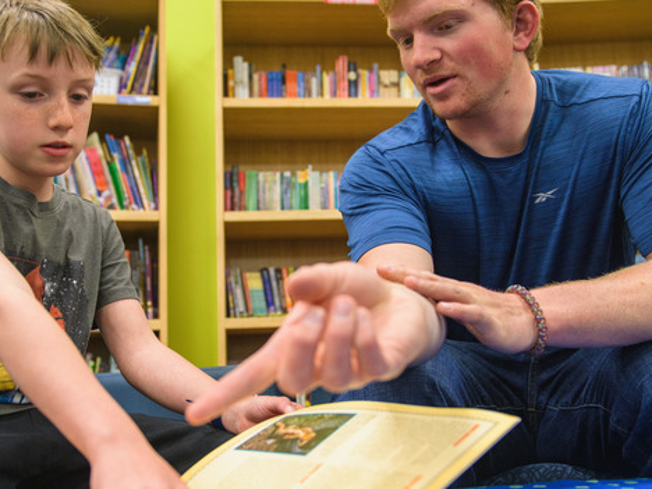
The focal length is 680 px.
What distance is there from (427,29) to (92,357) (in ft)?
6.47

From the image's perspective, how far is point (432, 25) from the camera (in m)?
1.20

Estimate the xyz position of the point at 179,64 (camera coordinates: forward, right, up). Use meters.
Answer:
(2.96, -0.65, 0.79)

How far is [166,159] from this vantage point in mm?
2612

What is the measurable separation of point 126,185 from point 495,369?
73.8 inches

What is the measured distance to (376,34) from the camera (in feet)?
9.46

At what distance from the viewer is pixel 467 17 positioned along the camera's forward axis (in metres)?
1.19

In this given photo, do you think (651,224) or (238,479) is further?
(651,224)

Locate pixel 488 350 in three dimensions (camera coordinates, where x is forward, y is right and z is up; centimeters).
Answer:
(110, 26, -17)

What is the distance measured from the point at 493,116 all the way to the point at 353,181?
281 mm

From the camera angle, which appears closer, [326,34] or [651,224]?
[651,224]

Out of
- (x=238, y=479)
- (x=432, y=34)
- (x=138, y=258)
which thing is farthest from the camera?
(x=138, y=258)

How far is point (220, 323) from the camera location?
2.49m

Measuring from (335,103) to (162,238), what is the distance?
0.84 meters

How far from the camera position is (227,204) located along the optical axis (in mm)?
2691

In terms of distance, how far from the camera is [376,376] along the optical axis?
0.54 metres

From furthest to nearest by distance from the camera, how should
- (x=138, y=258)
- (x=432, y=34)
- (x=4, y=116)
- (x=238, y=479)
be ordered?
(x=138, y=258) > (x=432, y=34) > (x=4, y=116) > (x=238, y=479)

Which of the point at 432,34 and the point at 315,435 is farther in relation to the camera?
the point at 432,34

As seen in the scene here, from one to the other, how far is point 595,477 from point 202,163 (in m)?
2.20

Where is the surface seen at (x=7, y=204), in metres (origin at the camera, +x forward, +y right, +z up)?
(1.01, -0.48, 0.06)

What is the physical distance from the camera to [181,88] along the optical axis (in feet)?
9.65

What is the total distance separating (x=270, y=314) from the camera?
272cm

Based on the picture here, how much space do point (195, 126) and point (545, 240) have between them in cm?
204
